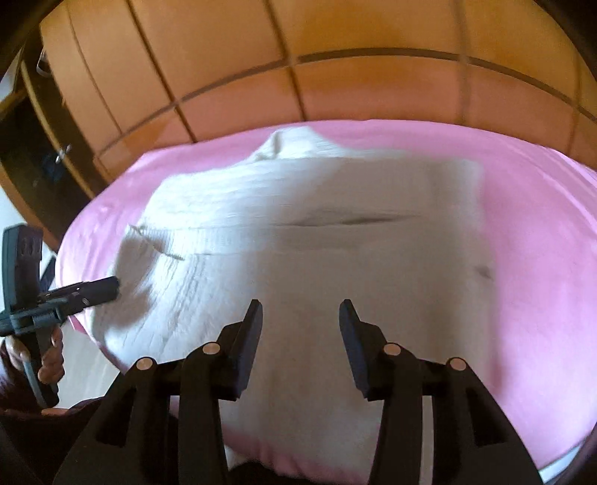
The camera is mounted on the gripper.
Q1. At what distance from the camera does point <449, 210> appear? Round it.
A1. Roughly 20 cm from the viewpoint.

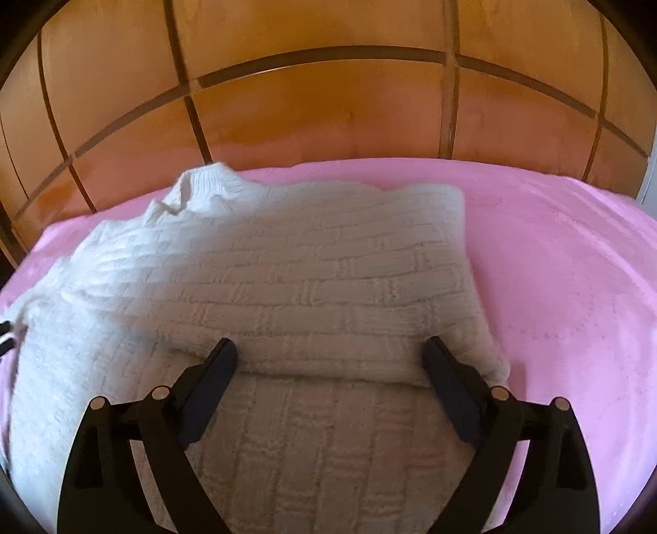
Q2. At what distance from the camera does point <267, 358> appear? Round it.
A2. Roughly 11 cm from the viewpoint.

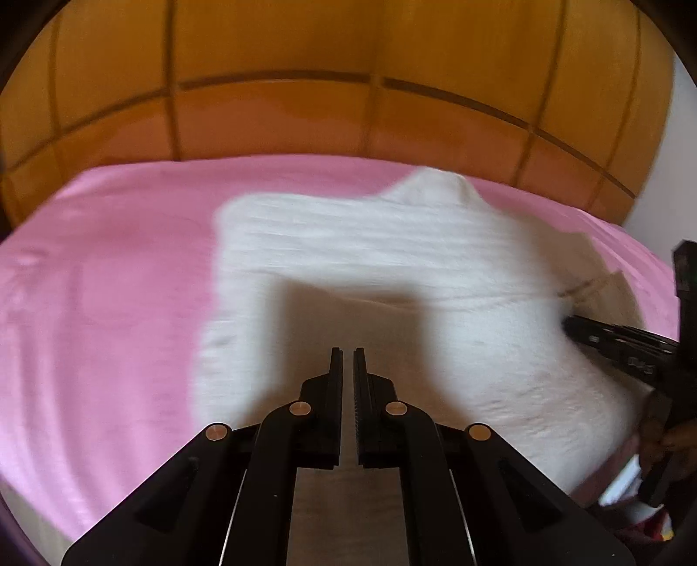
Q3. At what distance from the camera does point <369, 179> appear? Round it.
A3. Roughly 36 cm from the viewpoint.

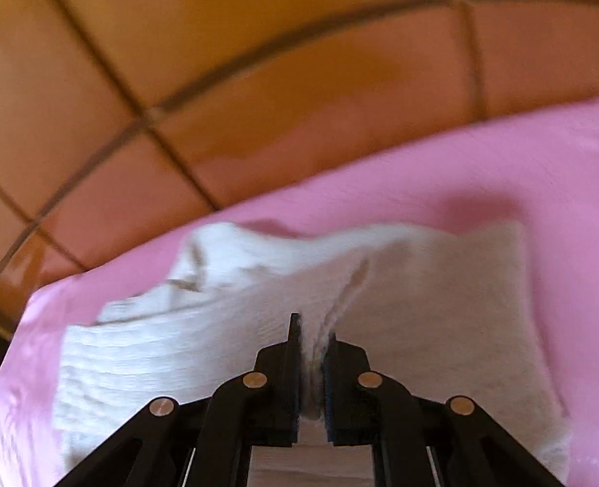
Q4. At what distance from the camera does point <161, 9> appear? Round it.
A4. Roughly 20 cm from the viewpoint.

